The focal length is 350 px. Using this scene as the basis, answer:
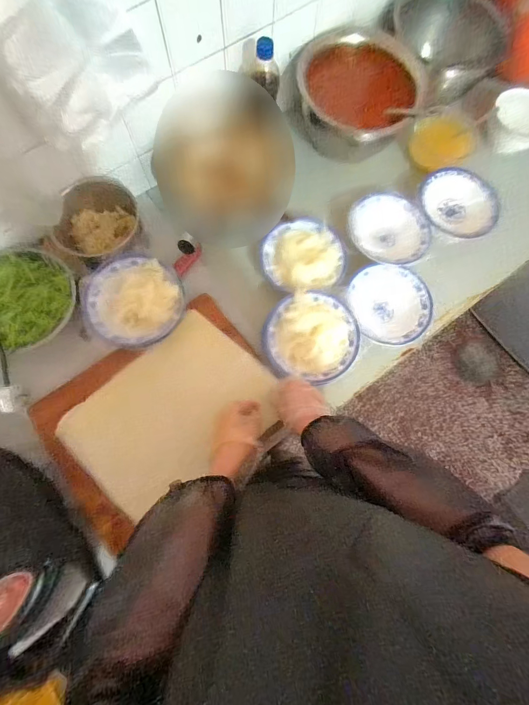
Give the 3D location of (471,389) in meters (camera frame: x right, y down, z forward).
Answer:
(0.853, 0.152, 1.437)

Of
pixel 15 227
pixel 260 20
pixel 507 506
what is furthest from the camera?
pixel 507 506

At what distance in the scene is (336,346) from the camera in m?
0.631

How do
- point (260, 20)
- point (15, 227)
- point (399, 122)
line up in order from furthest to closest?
point (399, 122) → point (260, 20) → point (15, 227)

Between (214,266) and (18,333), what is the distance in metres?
0.374

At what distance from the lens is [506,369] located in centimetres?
146.3

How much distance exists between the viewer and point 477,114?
2.643ft

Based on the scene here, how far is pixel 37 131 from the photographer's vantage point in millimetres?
514

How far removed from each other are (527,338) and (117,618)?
1.625 metres

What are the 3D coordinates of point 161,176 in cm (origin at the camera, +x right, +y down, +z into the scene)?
(-20.5, -35.2, 69.5)

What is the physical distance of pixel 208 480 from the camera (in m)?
0.433

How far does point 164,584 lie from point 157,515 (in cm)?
7.6

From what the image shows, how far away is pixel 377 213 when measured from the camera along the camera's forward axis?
747mm

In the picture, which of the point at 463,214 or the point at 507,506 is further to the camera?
the point at 507,506

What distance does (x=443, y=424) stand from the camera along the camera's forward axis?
55.22 inches

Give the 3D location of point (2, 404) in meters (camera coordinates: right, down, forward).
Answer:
(-0.454, 0.091, 0.603)

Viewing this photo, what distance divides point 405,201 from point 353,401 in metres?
0.851

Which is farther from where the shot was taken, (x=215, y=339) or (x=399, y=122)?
(x=399, y=122)

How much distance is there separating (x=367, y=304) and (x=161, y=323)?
415mm

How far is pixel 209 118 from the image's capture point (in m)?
0.647

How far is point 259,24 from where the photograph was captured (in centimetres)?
62.1

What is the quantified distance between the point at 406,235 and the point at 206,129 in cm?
44.7
